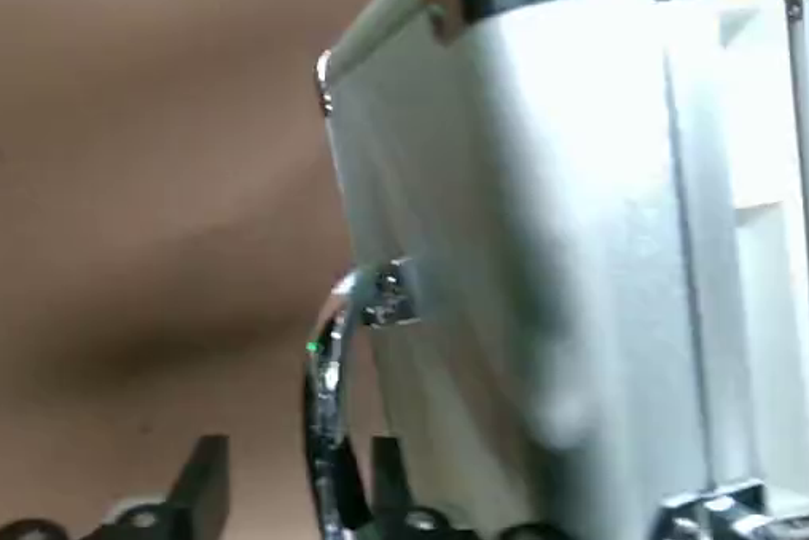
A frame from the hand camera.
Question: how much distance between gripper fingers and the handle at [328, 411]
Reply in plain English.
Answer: Measured from the fingertips, the handle at [328, 411] is 0.8 in away.

